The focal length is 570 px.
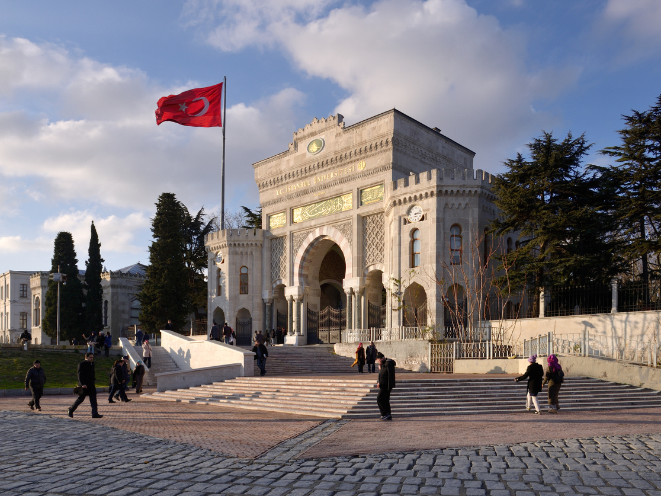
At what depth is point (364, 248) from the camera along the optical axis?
28.1m

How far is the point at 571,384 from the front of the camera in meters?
14.5

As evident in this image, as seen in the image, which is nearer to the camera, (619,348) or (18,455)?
(18,455)

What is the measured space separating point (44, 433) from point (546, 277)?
16.7m

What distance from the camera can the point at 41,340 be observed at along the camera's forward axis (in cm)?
5037

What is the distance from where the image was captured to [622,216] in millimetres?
20355

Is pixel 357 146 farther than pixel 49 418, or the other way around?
pixel 357 146

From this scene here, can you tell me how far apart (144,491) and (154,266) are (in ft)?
99.4

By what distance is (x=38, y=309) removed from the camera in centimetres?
5247

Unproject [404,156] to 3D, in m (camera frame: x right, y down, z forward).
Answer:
(3.59, -4.45, 27.78)

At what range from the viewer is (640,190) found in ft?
65.6

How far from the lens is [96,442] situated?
29.3 feet

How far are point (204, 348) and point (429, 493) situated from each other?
17.7m

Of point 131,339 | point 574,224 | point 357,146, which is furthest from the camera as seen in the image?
point 131,339

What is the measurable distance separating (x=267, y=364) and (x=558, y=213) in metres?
12.1

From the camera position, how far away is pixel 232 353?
65.2ft

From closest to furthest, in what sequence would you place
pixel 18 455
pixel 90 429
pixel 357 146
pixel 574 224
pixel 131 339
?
pixel 18 455 < pixel 90 429 < pixel 574 224 < pixel 357 146 < pixel 131 339

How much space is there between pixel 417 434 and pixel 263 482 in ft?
13.0

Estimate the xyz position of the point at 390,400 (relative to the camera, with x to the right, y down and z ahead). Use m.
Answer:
(1.38, 3.51, 13.10)

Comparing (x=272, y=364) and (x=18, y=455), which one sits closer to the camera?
(x=18, y=455)

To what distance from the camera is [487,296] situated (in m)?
21.8

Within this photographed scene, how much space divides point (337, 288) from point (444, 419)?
22.4 m

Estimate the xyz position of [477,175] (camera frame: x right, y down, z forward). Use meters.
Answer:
(6.28, -3.11, 24.39)
